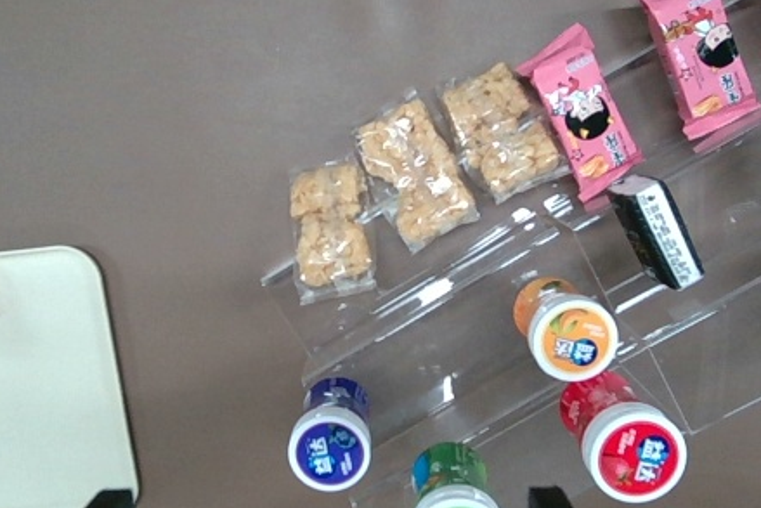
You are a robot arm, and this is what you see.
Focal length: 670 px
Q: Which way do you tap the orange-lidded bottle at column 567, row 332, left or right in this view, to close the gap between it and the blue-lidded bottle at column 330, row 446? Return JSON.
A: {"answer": "left"}
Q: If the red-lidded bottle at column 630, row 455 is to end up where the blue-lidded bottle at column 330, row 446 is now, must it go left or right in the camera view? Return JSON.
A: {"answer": "left"}
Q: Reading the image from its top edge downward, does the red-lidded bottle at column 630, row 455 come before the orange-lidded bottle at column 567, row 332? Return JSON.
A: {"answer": "no"}
